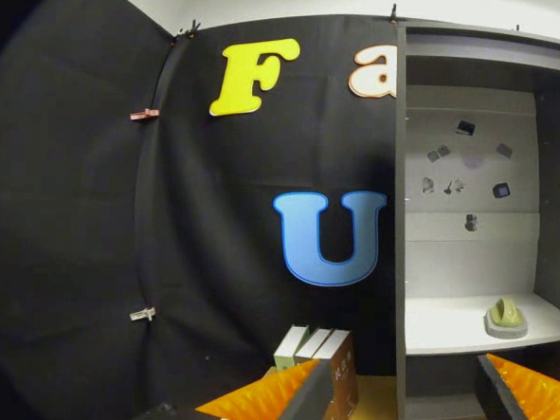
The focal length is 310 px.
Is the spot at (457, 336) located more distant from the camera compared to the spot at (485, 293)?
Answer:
No
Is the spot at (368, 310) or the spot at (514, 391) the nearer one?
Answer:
spot at (514, 391)
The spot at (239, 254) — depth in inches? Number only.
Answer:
36.1
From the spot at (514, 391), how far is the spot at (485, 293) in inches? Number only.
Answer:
27.8
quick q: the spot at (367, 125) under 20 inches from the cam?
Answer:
No
